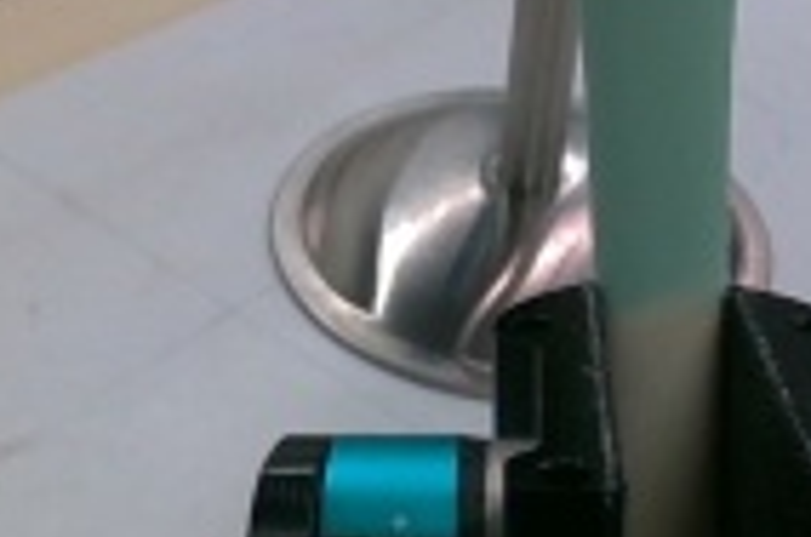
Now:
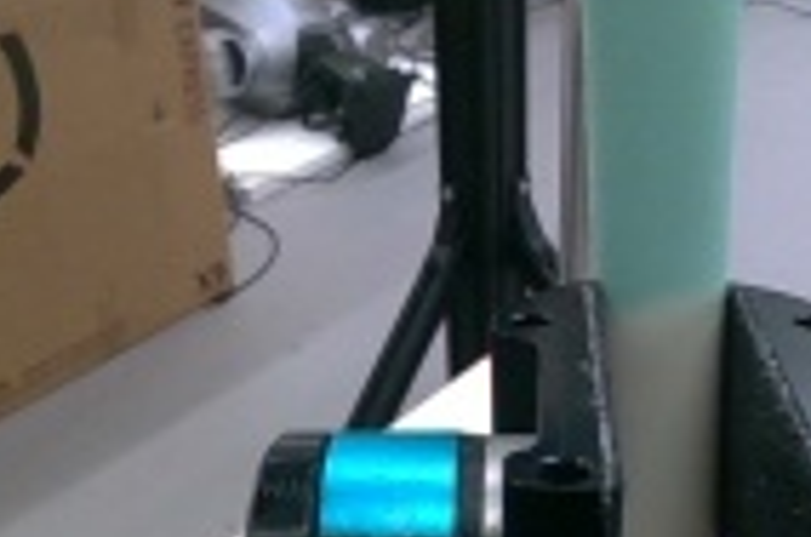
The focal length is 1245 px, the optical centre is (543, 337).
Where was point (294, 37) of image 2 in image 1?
out of view
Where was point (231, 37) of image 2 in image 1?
out of view
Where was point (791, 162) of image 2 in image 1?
out of view
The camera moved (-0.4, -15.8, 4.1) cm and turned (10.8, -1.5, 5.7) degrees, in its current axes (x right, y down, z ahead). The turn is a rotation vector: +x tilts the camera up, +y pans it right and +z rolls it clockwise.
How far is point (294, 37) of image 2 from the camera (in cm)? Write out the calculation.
Match in image 1: out of view, so can't triangulate
Estimated depth ~ 246.0 cm
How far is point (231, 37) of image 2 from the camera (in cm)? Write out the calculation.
Match in image 1: out of view, so can't triangulate
Estimated depth ~ 243.8 cm
